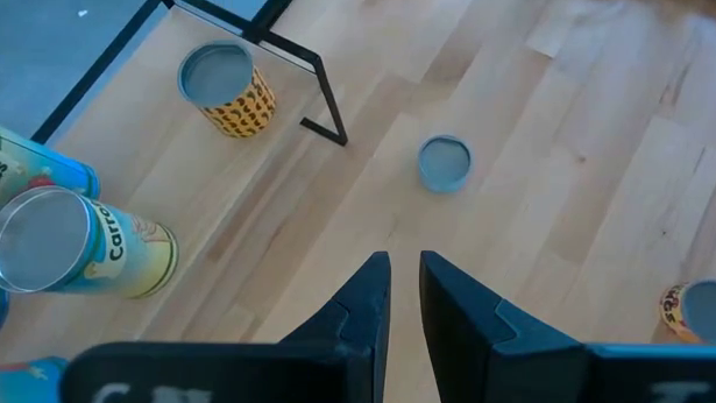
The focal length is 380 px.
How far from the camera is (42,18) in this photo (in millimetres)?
1797

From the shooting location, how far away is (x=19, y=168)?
283mm

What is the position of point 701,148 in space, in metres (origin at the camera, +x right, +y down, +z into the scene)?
(0.423, -0.065, 0.450)

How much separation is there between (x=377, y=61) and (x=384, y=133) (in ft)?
0.373

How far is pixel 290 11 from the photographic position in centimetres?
57.6

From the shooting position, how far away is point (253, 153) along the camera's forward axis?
34.9 cm

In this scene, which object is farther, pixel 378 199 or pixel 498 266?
pixel 378 199

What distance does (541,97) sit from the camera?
492 millimetres

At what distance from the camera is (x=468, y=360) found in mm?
67

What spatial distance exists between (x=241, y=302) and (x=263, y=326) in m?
0.041

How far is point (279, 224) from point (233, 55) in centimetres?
22.6

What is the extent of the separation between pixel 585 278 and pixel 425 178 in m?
0.216

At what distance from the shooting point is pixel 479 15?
1.767 ft

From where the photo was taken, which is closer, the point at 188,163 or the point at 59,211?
the point at 59,211

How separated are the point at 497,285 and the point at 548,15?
0.390 m

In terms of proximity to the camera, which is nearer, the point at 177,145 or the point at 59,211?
the point at 59,211

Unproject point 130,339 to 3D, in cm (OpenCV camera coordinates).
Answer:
(-18.8, 11.4, 31.3)

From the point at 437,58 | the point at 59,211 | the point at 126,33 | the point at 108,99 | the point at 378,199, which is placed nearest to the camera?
the point at 59,211

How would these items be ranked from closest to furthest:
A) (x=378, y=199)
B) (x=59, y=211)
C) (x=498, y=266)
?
(x=59, y=211) < (x=498, y=266) < (x=378, y=199)

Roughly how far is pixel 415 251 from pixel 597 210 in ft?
0.739

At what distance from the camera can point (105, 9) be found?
1771 mm

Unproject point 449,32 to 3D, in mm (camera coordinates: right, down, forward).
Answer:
(132, -243, 536)

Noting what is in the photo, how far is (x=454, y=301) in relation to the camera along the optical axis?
0.073 metres
